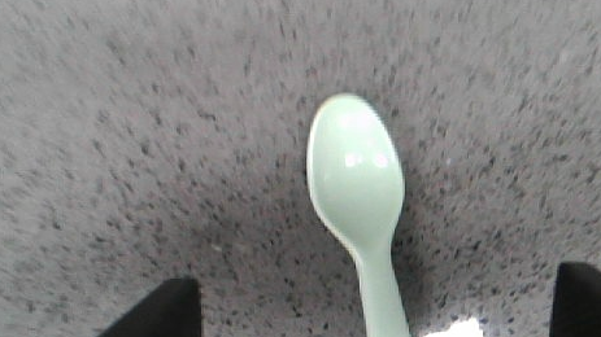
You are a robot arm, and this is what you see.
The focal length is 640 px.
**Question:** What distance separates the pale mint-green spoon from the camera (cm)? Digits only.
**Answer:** 22.4

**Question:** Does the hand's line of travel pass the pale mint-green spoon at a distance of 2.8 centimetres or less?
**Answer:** yep

